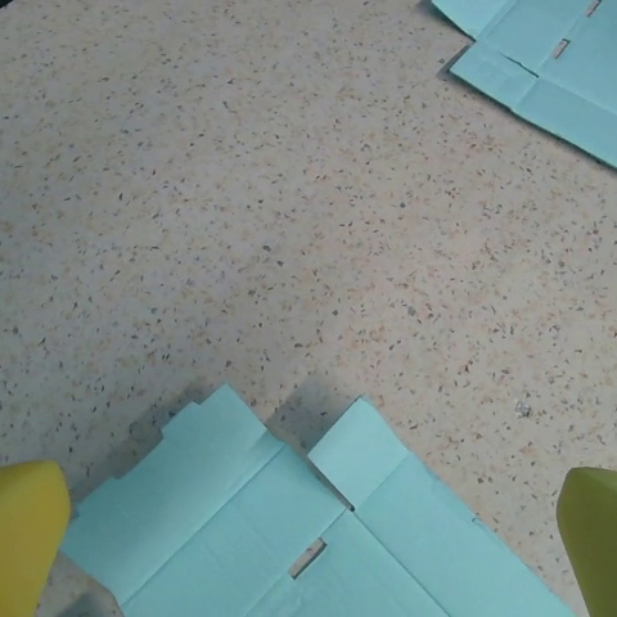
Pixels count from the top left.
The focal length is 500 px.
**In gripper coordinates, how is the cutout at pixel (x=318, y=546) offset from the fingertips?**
right 0.3 centimetres; down 12.2 centimetres; forward 8.1 centimetres

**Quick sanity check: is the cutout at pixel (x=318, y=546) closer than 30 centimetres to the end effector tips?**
yes

